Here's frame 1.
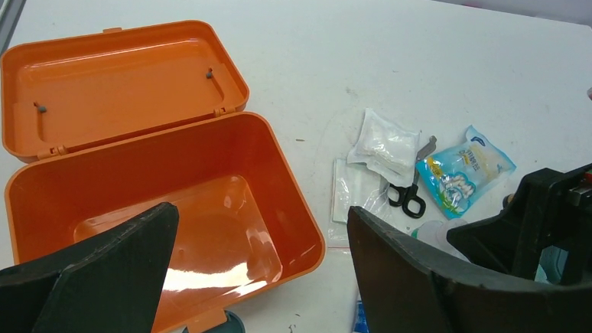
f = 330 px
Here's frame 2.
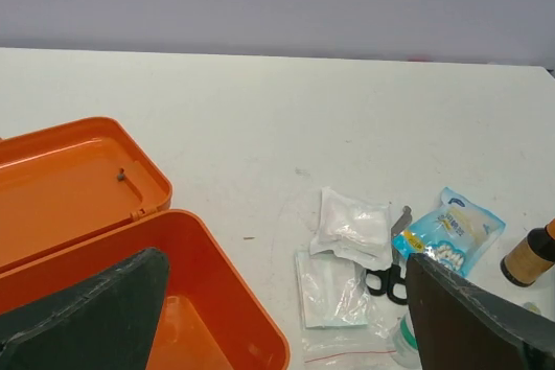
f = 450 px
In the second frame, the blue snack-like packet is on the right.
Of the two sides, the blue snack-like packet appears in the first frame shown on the right.
